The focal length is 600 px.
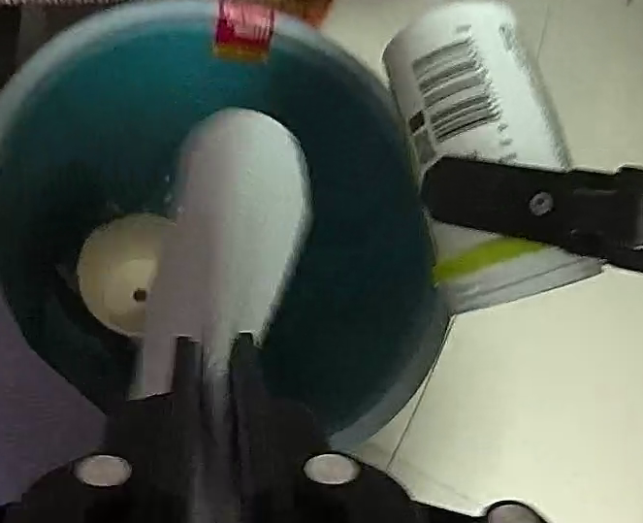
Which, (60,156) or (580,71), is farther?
(580,71)

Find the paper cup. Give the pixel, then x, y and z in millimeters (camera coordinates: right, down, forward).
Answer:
(122,272), at (-112, 7, 326)

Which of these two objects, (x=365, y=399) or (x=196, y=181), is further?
(x=365, y=399)

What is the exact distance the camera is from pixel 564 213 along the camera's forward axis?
0.418ft

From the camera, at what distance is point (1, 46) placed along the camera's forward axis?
397 mm

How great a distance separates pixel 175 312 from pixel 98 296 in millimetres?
210

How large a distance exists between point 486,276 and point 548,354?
29.95 inches

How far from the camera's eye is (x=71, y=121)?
285mm

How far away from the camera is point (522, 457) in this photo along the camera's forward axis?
780 millimetres

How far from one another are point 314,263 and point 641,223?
311mm

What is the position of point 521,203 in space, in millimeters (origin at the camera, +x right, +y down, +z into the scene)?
(49, -13, 139)

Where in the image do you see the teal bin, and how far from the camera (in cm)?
(20, 121), 23.4 cm

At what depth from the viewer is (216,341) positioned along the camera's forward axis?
12.5 centimetres

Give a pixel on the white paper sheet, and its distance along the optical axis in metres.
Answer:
(239,209), 0.140 metres

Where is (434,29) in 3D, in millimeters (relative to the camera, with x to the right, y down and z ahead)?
(35, -67, 166)

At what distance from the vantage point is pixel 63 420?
0.155 metres

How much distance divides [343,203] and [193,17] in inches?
5.61

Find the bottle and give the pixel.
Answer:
(476,102)

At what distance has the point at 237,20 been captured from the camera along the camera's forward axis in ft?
0.952

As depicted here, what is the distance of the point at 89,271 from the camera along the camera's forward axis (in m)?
0.330

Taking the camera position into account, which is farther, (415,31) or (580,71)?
(580,71)
